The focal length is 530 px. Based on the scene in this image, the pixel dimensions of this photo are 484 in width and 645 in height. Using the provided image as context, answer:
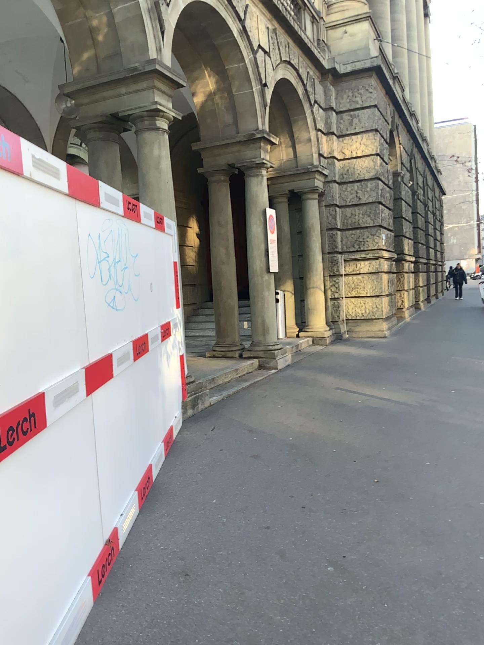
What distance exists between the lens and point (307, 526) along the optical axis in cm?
325

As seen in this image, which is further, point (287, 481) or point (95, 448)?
point (287, 481)

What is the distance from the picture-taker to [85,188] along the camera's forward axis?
9.26 feet

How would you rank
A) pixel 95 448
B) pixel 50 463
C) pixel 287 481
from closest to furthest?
pixel 50 463, pixel 95 448, pixel 287 481

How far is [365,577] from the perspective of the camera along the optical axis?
270 cm

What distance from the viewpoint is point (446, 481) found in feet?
12.6

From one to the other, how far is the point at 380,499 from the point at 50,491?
228cm

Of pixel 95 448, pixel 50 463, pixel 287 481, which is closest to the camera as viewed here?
pixel 50 463

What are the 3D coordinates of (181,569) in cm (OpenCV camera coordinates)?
(-32, 135, 284)

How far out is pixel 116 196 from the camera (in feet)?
11.2

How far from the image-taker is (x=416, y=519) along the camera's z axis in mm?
3289

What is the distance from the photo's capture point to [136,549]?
3.06 meters

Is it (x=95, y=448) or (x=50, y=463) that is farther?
(x=95, y=448)

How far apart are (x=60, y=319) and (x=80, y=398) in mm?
431

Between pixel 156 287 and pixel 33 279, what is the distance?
2.29 metres

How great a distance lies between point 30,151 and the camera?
2.13m

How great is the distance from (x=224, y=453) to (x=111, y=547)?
192cm

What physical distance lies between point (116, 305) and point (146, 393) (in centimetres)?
97

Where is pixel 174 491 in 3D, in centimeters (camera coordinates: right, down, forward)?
(-48, 127, 387)

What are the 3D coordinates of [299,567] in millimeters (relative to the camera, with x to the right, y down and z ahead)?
(311, 1327, 2820)

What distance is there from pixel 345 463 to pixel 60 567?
101 inches

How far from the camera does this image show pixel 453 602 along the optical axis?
8.16 ft
